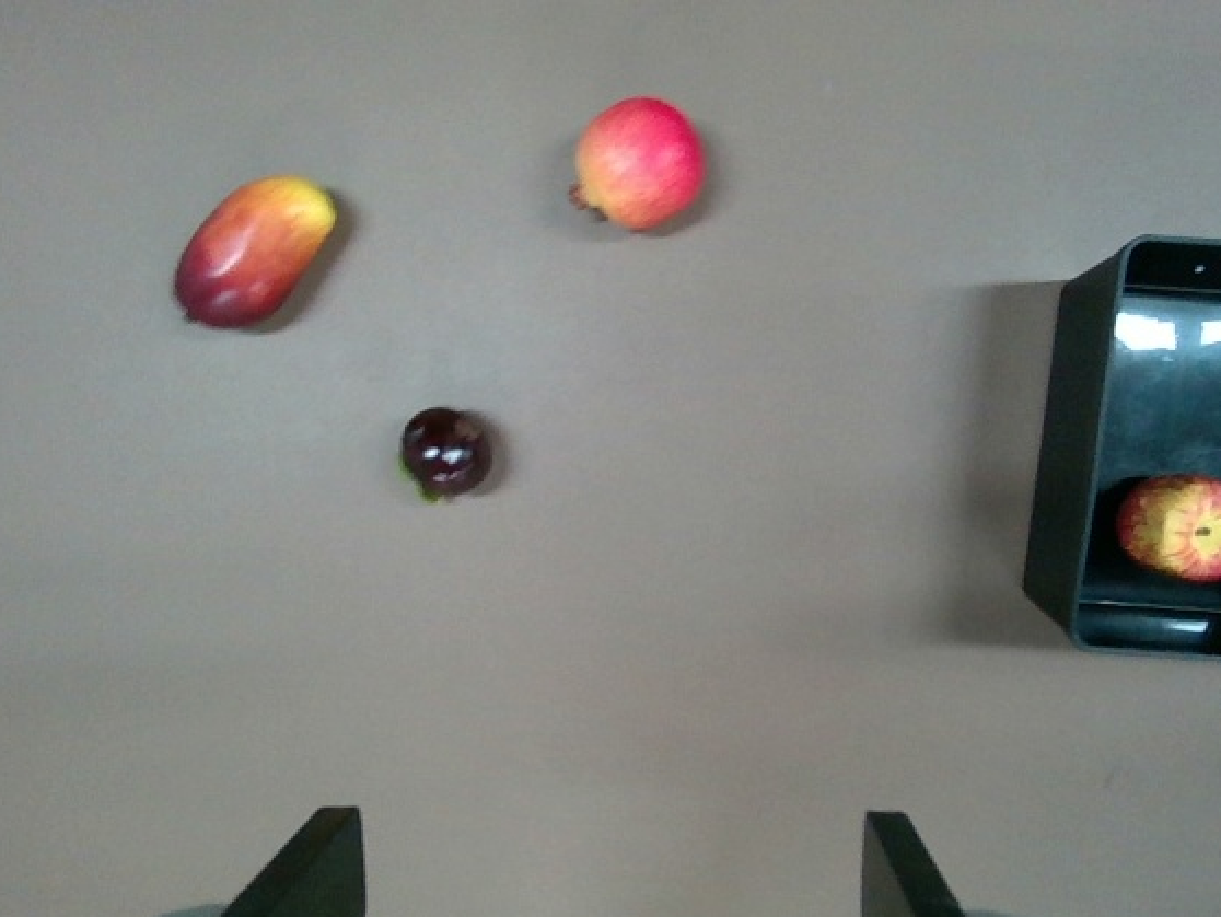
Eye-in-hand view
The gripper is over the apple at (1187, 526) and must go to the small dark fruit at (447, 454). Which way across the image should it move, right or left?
left
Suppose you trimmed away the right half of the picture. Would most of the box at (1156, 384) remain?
no
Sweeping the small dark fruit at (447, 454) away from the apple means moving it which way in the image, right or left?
left
